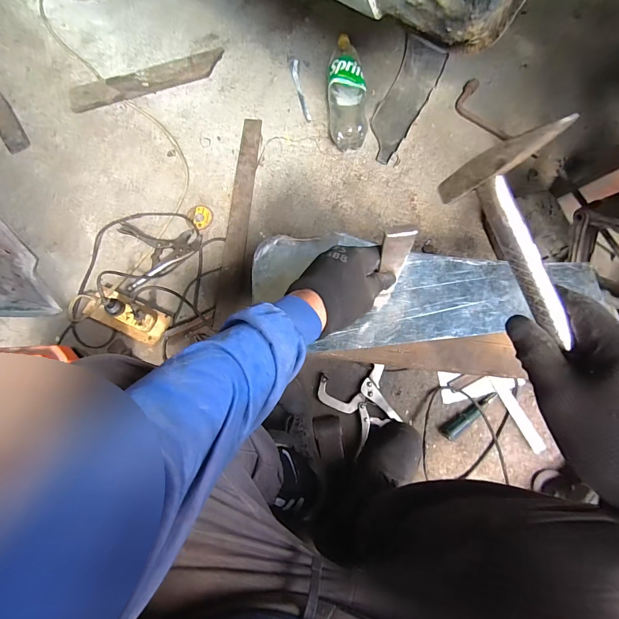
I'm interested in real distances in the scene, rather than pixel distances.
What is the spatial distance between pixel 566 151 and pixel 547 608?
41.71 inches

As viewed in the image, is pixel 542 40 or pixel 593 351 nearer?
pixel 593 351

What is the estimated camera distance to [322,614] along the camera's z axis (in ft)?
0.999

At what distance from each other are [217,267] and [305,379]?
36.2 cm

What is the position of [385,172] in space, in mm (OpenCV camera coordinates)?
(204, -369, 889)

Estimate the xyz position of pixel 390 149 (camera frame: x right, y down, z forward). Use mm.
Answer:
(219, -431, 895)

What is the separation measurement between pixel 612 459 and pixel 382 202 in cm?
76.1

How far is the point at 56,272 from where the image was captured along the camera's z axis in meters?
0.857

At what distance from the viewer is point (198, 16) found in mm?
1048

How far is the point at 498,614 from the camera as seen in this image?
330mm

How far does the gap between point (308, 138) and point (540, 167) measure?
63.3 centimetres

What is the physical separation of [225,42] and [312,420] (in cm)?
114.2

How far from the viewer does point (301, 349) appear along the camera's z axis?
338mm

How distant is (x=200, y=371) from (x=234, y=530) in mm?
199

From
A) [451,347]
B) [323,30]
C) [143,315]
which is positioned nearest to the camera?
[451,347]

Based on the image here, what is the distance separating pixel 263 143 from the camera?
3.023 feet

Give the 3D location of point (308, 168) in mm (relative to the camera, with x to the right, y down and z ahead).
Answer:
(-3, -383, 901)

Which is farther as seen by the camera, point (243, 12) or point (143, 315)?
point (243, 12)

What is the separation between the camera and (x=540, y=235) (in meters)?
0.727

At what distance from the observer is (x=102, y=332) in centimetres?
79.0

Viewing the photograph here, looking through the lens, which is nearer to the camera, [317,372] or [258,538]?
[258,538]

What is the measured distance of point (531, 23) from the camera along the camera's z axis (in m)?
1.006

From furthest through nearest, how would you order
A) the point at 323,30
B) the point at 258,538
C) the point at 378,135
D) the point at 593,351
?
the point at 323,30
the point at 378,135
the point at 258,538
the point at 593,351
